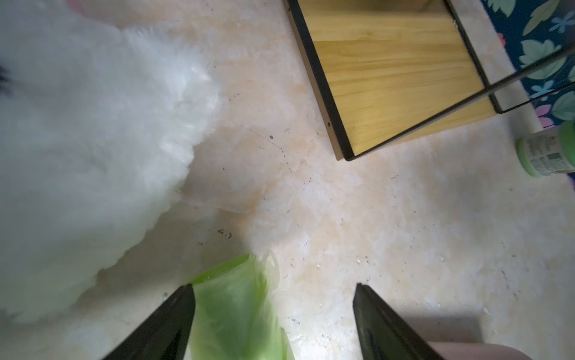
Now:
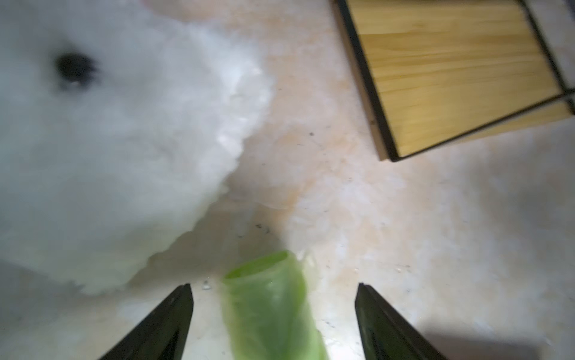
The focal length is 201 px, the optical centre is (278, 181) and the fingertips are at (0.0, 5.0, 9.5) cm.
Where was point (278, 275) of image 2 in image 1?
[238, 278]
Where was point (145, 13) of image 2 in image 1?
[72, 17]
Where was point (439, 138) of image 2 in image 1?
[389, 136]
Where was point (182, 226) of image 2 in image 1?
[128, 239]
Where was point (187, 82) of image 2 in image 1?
[122, 91]
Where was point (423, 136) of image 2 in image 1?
[375, 136]
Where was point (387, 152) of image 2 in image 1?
[342, 151]
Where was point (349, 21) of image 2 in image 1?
[303, 28]
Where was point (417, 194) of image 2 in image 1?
[372, 189]
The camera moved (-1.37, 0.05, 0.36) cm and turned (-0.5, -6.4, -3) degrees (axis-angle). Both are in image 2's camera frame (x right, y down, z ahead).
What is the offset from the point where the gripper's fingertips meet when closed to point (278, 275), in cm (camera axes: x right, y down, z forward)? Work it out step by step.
Same point in image 1: (238, 278)
Lens distortion: small
Corrected for the turn = (238, 278) rotated by (0.5, 6.4, 3) degrees = (256, 273)
Shift in x = 256 - 278 = -22 px
Pixels from centre = 256 - 278 = -22 px
Depth = (focal length × move right - pixels from centre × move ahead) / shift = (201 × (-1.37) - (-22) × 0.36) / (-22) = (-275.37 - (-7.92)) / (-22) = -267.45 / (-22) = 12.2 cm
Right of the camera ≈ 0.0 cm
Down from the camera ≈ 5.3 cm
From the fingertips = (right, down, depth) - fingertips = (0.0, 5.3, 12.2) - (0.0, 5.0, 9.5) = (0.0, 0.3, 2.7) cm
If I closed now, would that point be between the fingertips? no
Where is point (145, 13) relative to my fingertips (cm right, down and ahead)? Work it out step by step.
Same point in image 1: (72, 17)
Lens distortion: small
Corrected for the turn = (72, 17) rotated by (0.5, 6.4, 3) degrees = (120, 21)
Shift in x = 120 - 145 = -25 px
Pixels from centre = 120 - 278 = -158 px
Depth = (focal length × move right - pixels from centre × move ahead) / shift = (201 × (-1.37) - (-158) × 0.36) / (-25) = (-275.37 - (-56.88)) / (-25) = -218.49 / (-25) = 8.7 cm
Right of the camera ≈ -5.8 cm
Down from the camera ≈ -6.8 cm
From the fingertips = (right, down, depth) - fingertips = (-5.8, -6.8, 8.7) - (0.0, 5.0, 9.5) = (-5.8, -11.8, -0.8) cm
If I closed now, would that point be between the fingertips? no
